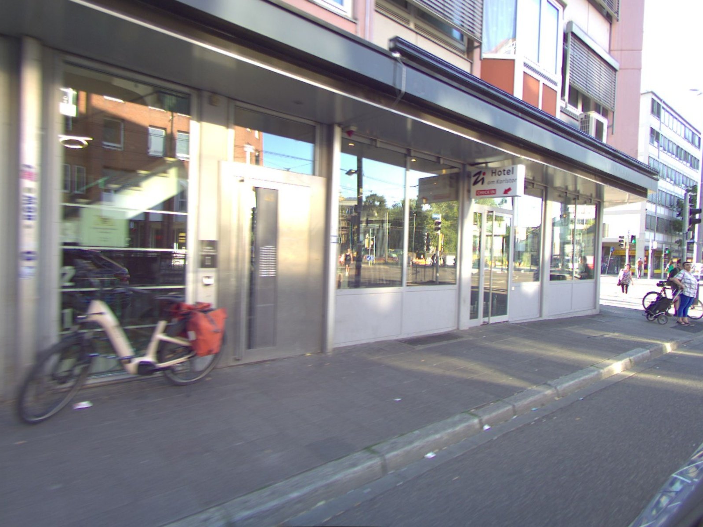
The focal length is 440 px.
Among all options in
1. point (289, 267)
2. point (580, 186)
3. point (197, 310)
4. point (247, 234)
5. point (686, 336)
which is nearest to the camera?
point (197, 310)

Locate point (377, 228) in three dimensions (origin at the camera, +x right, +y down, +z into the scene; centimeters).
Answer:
(53, -72, 916)

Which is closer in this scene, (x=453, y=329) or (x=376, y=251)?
(x=453, y=329)

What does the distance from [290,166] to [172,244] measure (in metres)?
1.96

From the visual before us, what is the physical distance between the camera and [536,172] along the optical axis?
914 cm

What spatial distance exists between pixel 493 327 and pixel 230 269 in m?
5.40

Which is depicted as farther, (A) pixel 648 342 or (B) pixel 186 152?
(A) pixel 648 342

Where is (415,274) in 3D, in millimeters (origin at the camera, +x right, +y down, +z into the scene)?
(1210, 195, 8292)

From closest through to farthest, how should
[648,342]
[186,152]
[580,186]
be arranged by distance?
[186,152] → [648,342] → [580,186]

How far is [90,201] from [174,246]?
0.89 metres

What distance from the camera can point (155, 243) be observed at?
439 cm

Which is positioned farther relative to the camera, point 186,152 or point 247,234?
point 247,234

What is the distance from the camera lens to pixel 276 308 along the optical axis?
539 cm

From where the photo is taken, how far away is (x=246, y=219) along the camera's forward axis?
484 centimetres

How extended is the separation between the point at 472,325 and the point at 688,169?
6594cm

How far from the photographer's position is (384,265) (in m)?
9.06

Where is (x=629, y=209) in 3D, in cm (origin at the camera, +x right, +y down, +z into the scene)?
(3107, -587, 4995)

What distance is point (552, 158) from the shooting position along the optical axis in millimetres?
8159

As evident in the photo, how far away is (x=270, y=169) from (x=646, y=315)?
11.6 m

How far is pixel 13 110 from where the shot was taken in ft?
11.5

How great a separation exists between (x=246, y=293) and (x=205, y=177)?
1.35 metres

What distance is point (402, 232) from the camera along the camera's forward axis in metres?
8.58

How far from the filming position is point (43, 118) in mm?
3710
